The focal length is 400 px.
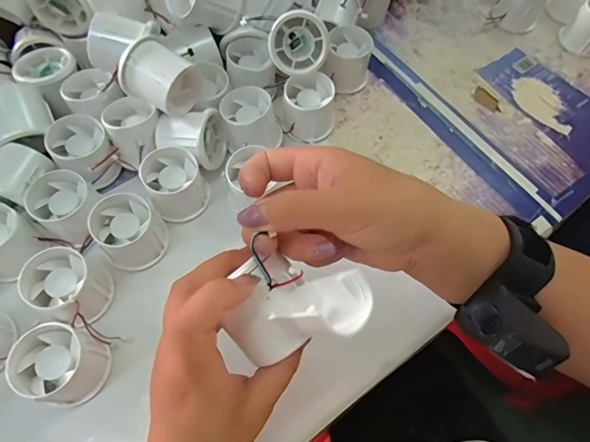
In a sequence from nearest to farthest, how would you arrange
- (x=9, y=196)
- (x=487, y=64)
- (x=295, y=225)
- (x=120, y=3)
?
(x=295, y=225) → (x=9, y=196) → (x=120, y=3) → (x=487, y=64)

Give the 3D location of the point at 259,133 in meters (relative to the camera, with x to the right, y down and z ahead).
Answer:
(-0.034, -0.085, 0.388)

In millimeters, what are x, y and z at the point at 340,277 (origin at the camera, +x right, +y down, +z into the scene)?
(23, 29, 205)

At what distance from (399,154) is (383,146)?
0.020m

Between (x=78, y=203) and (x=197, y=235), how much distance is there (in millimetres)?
106

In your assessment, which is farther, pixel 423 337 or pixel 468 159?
pixel 468 159

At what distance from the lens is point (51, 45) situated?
41.8 cm

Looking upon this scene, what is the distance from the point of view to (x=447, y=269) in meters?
0.241

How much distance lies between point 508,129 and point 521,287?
279 millimetres

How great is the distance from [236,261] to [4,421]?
0.778ft

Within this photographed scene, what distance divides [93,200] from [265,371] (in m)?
0.225

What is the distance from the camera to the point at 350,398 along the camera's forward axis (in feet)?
1.075

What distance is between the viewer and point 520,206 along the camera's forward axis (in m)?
0.414

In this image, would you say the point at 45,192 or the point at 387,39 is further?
the point at 387,39

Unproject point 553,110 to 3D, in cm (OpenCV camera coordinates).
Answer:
(30.6, -13.1, 47.7)

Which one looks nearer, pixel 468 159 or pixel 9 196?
pixel 9 196

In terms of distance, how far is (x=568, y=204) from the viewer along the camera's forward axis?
16.56 inches

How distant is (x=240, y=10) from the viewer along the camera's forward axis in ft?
1.311

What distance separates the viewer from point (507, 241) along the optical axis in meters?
0.235

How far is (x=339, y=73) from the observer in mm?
445

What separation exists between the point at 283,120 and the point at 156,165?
143 mm

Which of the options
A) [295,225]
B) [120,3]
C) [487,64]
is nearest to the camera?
[295,225]

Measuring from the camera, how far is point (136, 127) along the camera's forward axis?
0.369 meters
